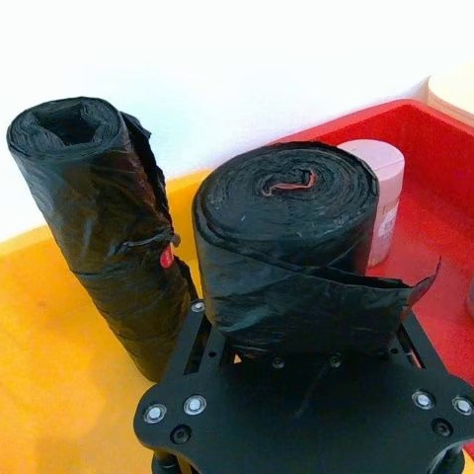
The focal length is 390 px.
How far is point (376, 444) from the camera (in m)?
0.087
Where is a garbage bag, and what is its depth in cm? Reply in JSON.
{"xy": [82, 153], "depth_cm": 13.6}
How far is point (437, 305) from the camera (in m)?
0.275
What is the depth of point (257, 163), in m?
0.110
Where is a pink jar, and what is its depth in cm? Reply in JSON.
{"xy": [380, 155], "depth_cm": 26.3}
